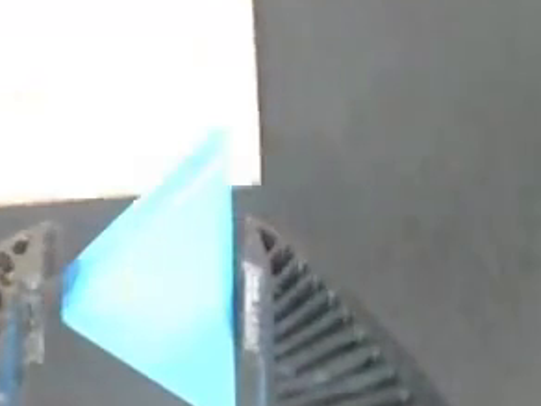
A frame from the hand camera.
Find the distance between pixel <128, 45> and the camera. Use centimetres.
roughly 17.7 centimetres
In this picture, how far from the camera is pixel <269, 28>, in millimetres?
roughly 184 millimetres
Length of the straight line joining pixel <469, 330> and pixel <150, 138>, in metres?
roughly 0.104 metres
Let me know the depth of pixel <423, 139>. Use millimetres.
roughly 204 millimetres
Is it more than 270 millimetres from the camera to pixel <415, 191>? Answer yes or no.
no
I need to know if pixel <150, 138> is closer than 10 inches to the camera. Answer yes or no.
yes
